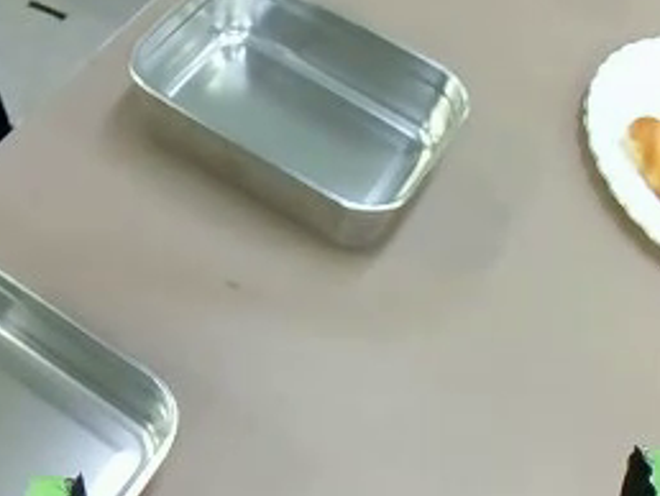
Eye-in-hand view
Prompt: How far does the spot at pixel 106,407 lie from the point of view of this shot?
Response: Maybe 46.0 cm.

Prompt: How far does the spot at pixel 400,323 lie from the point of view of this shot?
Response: Maybe 52.4 cm.

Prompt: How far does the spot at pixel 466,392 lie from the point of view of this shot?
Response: Maybe 50.9 cm.

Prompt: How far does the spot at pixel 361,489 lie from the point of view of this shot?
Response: Maybe 46.9 cm.

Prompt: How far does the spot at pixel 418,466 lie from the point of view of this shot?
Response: Maybe 48.1 cm.

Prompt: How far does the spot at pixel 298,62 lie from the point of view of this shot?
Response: Maybe 59.9 cm.

